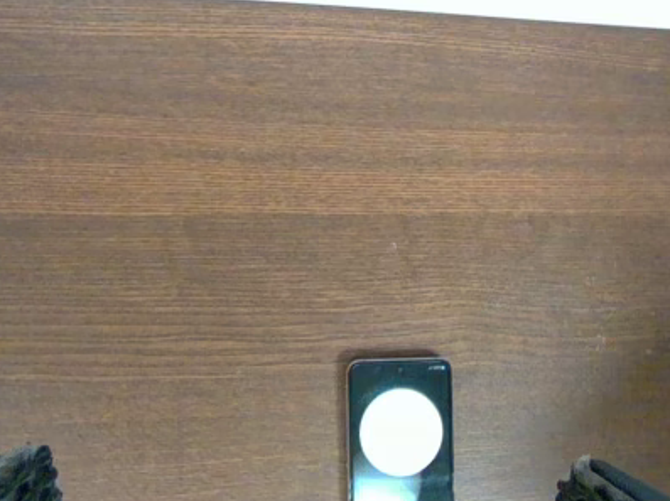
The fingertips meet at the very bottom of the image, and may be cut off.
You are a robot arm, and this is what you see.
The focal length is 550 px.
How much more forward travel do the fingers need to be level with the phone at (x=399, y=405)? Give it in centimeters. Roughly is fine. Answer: 22
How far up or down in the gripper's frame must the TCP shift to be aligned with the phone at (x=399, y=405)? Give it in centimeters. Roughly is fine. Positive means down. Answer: 16
